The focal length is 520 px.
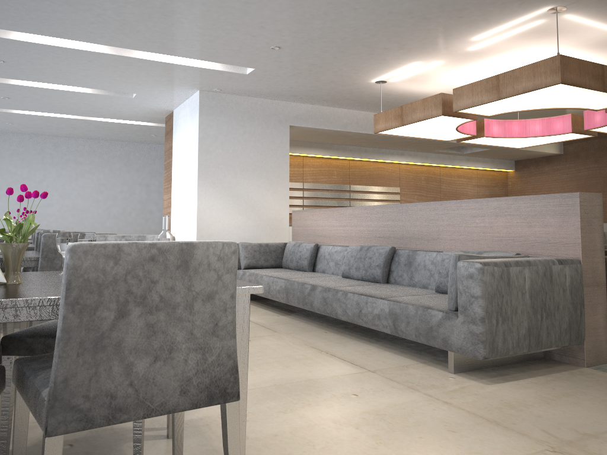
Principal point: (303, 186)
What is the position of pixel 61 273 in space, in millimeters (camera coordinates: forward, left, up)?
(1738, 801, -289)

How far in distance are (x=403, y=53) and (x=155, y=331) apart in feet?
14.8

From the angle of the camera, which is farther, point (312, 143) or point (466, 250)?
point (312, 143)

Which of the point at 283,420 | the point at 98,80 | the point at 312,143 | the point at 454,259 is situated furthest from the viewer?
the point at 312,143

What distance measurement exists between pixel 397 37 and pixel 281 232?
315 cm

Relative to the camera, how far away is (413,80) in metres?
6.05

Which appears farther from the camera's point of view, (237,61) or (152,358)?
(237,61)

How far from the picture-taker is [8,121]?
848 centimetres

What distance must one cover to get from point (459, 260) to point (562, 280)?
0.61 metres

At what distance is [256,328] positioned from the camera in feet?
13.6

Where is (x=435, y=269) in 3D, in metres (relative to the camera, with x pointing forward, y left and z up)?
(3.86, -0.97, -0.62)

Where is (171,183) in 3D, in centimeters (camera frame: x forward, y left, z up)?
(760, 191, 4)

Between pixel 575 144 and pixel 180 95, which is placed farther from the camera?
pixel 575 144

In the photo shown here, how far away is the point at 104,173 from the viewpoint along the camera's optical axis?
10205 mm

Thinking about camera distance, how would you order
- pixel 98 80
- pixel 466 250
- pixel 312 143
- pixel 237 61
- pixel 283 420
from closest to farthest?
pixel 283 420, pixel 466 250, pixel 237 61, pixel 98 80, pixel 312 143

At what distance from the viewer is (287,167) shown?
7.01 m

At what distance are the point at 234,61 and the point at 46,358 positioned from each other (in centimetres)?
440

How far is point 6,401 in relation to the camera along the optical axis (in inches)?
65.6

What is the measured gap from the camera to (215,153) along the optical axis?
6.55 meters

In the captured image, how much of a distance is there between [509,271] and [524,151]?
23.9 feet

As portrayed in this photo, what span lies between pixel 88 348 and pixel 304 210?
5.08 meters

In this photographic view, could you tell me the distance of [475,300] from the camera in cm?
268

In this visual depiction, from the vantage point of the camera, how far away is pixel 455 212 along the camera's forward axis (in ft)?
13.0
